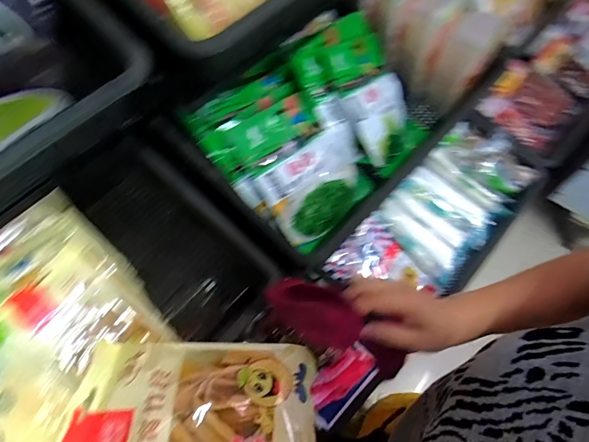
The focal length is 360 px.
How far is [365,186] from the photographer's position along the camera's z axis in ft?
2.124

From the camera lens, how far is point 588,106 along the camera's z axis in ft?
3.661

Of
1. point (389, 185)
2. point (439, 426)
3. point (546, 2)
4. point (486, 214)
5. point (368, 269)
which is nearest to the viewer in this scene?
point (439, 426)

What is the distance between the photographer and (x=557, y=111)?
3.585ft

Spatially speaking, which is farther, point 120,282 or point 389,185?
point 389,185

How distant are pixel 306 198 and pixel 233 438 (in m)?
0.367

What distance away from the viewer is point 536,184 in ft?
2.881

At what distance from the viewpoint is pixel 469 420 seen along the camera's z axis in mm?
278

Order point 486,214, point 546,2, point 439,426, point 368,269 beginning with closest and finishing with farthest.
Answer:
point 439,426 < point 368,269 < point 486,214 < point 546,2

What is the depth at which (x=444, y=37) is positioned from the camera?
0.635 meters

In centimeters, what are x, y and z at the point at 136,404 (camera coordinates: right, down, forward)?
(-13.3, 15.6, 30.5)

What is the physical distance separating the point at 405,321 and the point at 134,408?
0.249 meters

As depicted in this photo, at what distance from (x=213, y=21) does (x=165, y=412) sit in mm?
415

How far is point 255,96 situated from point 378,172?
25.0cm

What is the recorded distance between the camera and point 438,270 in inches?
31.91

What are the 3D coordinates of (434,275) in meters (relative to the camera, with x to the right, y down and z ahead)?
(0.313, 0.123, 0.808)

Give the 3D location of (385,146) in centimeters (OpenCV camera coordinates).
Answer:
(16.3, -13.4, 64.5)

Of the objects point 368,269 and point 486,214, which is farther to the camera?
point 486,214

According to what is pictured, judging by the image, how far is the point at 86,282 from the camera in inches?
18.74

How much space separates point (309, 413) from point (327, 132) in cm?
43.2

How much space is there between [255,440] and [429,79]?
76.5 centimetres

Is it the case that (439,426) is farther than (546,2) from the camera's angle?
No

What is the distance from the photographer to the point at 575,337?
0.923 ft
